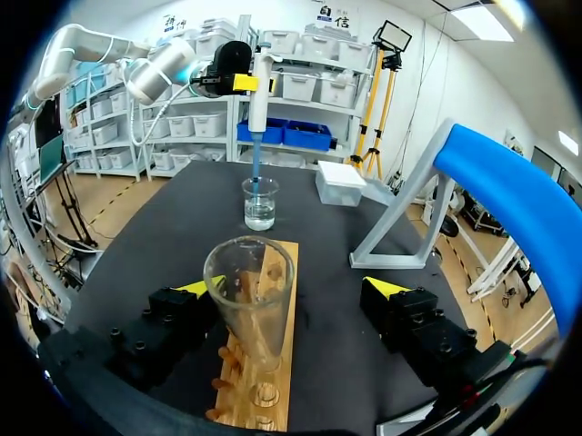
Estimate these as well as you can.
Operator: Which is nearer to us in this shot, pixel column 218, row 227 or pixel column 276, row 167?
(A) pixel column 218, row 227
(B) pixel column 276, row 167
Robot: (A)
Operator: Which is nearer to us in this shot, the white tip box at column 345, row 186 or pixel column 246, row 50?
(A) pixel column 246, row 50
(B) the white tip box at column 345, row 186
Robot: (A)
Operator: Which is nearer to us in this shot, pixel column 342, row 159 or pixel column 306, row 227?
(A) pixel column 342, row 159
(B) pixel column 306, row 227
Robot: (B)
